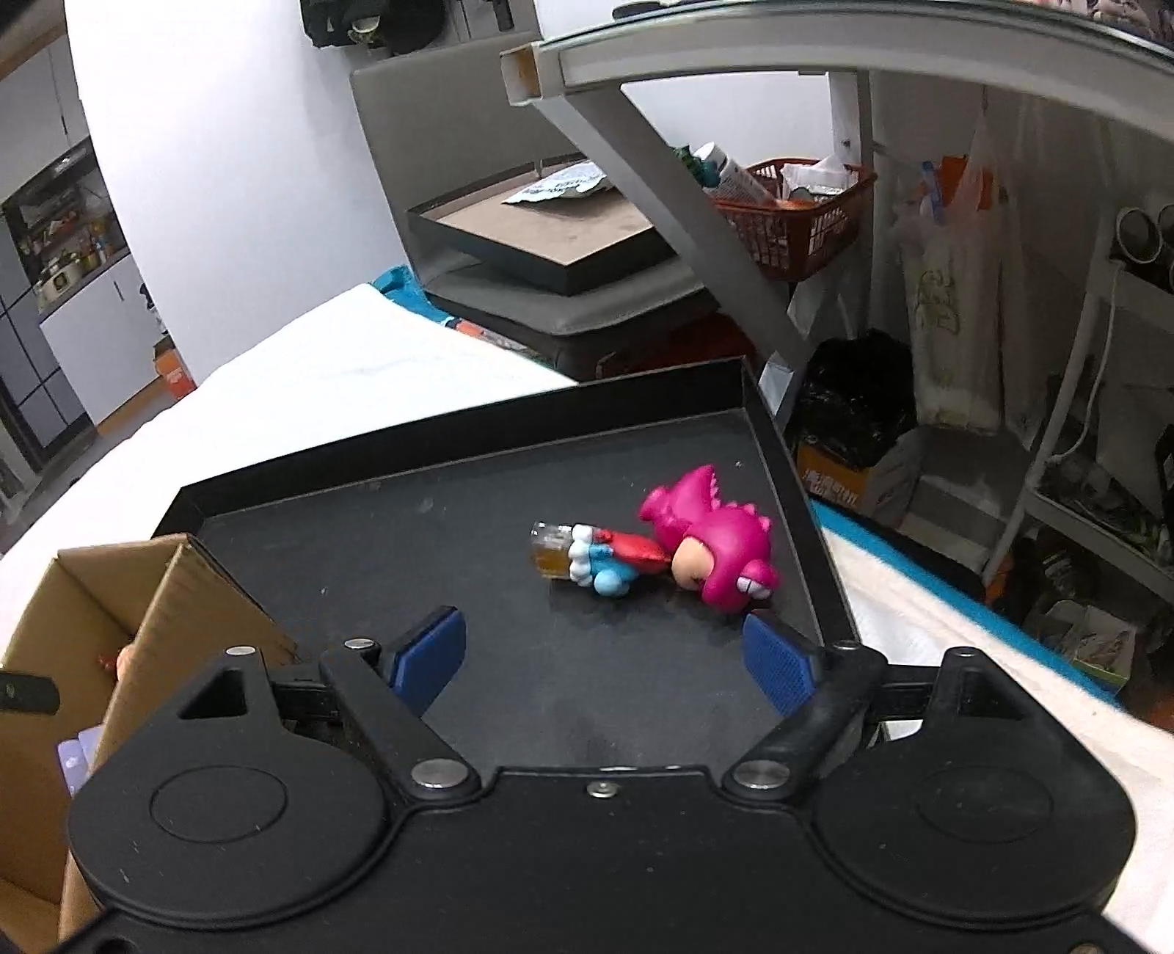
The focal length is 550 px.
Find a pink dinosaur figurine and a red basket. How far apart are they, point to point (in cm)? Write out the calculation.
Pink dinosaur figurine: at (697, 550), depth ≈ 19.6 cm
Red basket: at (799, 213), depth ≈ 39.1 cm
Difference across the image ≈ 27.9 cm
Depth difference = 39.1 - 19.6 = 19.5 cm
Distance = √(difference across the image² + depth difference²) = √(27.9² + 19.5²) = 34.0 cm
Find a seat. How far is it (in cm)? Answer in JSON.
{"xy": [575, 311], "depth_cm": 47.8}
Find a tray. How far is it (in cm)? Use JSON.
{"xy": [439, 528], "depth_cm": 27.1}
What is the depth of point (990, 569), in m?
0.510
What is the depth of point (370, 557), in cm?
26.6
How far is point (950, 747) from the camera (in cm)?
5.4
